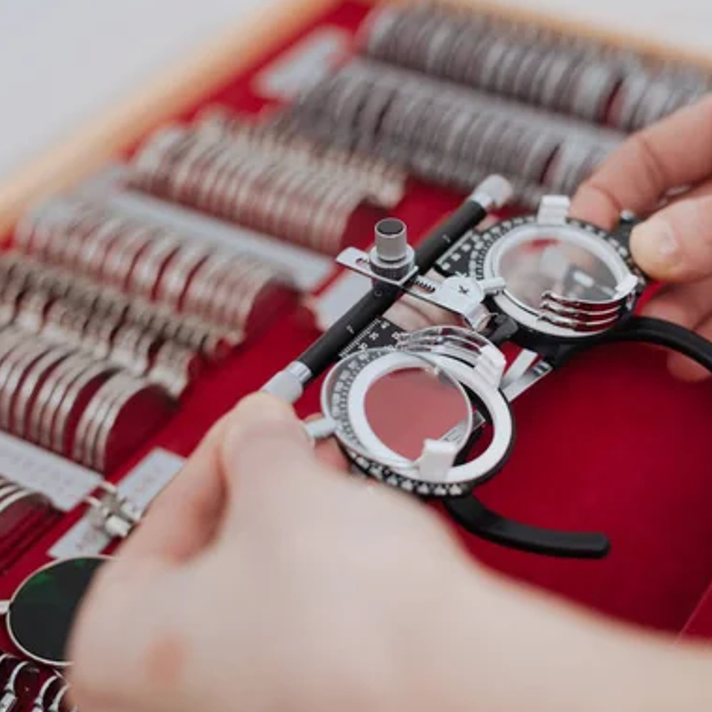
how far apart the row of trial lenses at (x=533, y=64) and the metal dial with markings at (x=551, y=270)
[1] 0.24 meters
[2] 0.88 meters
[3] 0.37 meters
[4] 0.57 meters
1
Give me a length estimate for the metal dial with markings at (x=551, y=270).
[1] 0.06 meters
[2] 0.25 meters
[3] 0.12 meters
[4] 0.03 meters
1
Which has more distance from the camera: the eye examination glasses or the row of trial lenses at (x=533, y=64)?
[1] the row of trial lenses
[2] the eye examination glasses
1
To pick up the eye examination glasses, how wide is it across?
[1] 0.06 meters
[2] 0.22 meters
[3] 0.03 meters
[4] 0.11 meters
4
